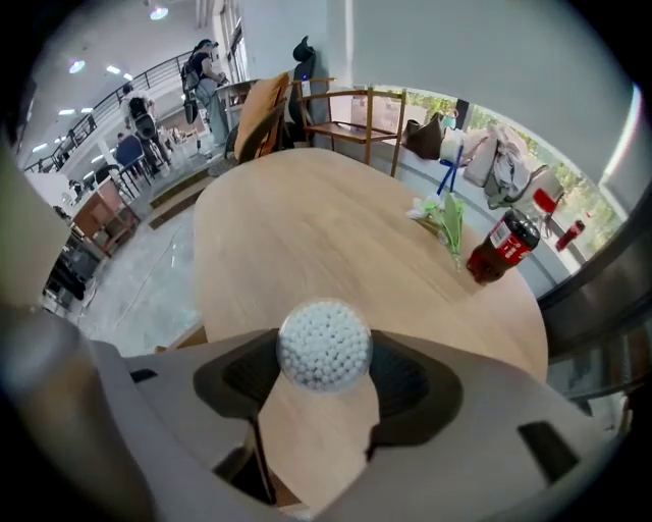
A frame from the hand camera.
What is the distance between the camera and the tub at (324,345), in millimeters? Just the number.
88

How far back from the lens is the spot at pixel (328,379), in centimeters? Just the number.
8.0

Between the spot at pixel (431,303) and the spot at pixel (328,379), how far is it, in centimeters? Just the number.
17.6

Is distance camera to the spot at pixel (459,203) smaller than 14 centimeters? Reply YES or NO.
NO

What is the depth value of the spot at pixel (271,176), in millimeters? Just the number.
413

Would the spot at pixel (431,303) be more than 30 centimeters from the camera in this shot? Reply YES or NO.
NO

